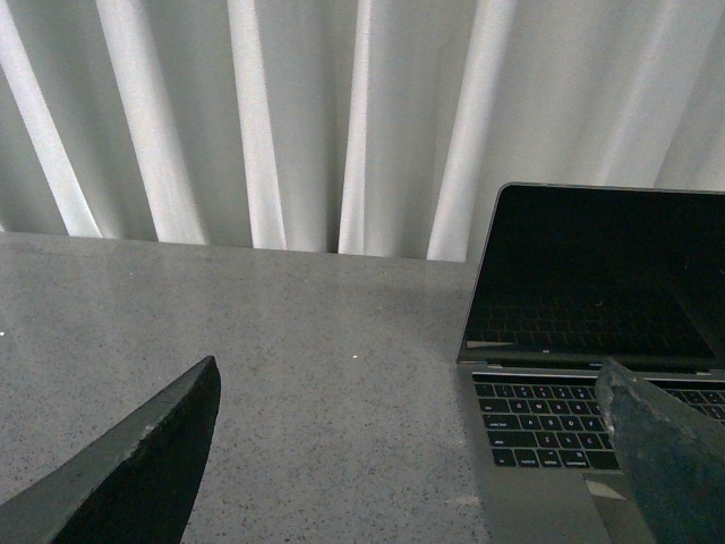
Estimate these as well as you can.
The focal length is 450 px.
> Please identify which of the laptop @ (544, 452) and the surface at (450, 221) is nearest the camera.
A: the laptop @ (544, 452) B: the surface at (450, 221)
A
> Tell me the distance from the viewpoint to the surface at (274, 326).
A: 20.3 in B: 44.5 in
A
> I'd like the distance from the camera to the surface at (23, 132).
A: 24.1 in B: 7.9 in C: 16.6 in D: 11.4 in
A
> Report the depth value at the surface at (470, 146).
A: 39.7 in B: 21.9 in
B
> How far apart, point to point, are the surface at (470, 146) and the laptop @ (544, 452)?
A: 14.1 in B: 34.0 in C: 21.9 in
A
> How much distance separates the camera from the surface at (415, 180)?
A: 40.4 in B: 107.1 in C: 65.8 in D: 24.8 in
D
